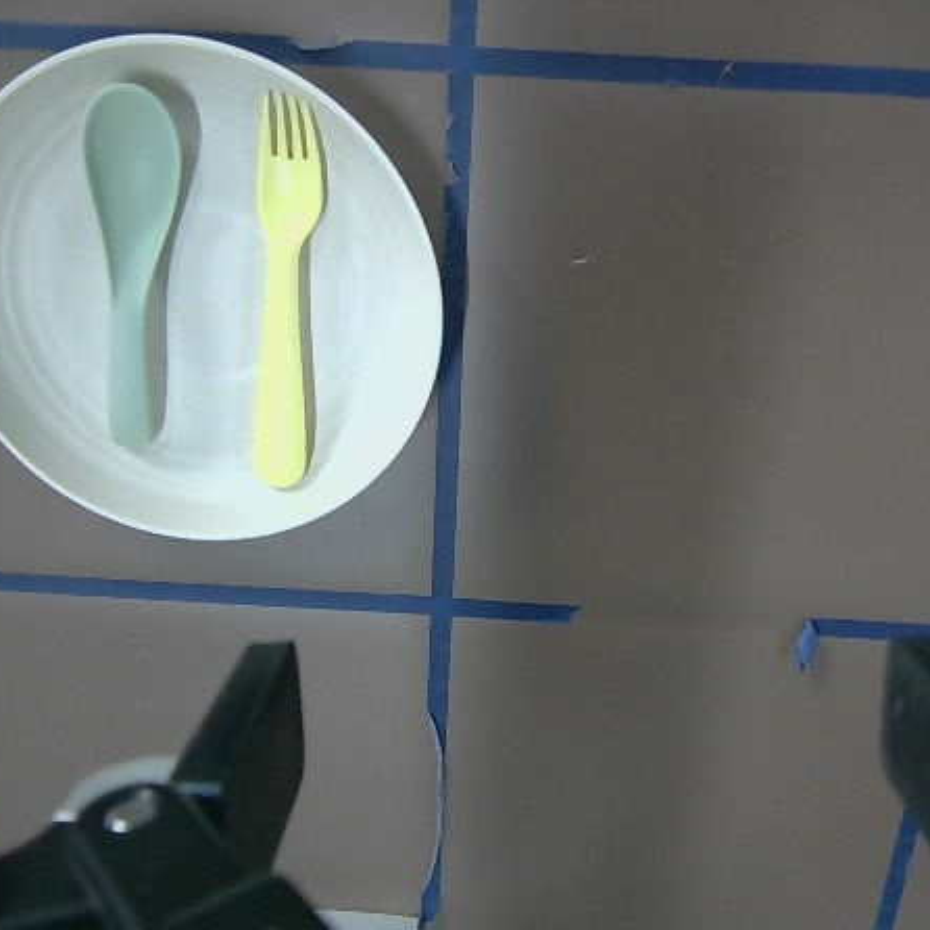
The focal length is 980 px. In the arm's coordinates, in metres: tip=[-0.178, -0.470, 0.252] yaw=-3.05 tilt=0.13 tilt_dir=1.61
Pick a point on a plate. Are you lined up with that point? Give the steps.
Plate: at (17, 274)
Going straight down, the gripper lands at: (563, 314)
Gap right in the picture ≈ -0.222 m
Gap up in the picture ≈ 0.021 m
Picture right, in the arm's axes = (cos(yaw), sin(yaw)) = (cos(-3.05), sin(-3.05)) = (-0.996, -0.091)
Picture up, in the arm's axes = (-sin(yaw), cos(yaw)) = (0.091, -0.996)
Move = gap right × picture right + gap up × picture up = -0.222 × (-0.996, -0.091) + 0.021 × (0.091, -0.996) = (0.223, -0.001) m
New position = tip + move = (-0.178, -0.470) + (0.223, -0.001) = (0.045, -0.471) m
Distance to move = √(0.223² + (-0.001)²) = 0.223 m
Lined up (within 0.02 m)? 0.223 ≥ 0.02, so no
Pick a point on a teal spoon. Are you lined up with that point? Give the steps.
Teal spoon: at (134, 157)
Going straight down, the gripper lands at: (563, 314)
Gap right in the picture ≈ -0.166 m
Gap up in the picture ≈ 0.066 m
Picture right, in the arm's axes = (cos(yaw), sin(yaw)) = (cos(-3.05), sin(-3.05)) = (-0.996, -0.091)
Picture up, in the arm's axes = (-sin(yaw), cos(yaw)) = (0.091, -0.996)
Move = gap right × picture right + gap up × picture up = -0.166 × (-0.996, -0.091) + 0.066 × (0.091, -0.996) = (0.171, -0.051) m
New position = tip + move = (-0.178, -0.470) + (0.171, -0.051) = (-0.007, -0.521) m
Distance to move = √(0.171² + (-0.051)²) = 0.178 m
Lined up (within 0.02 m)? 0.178 ≥ 0.02, so no
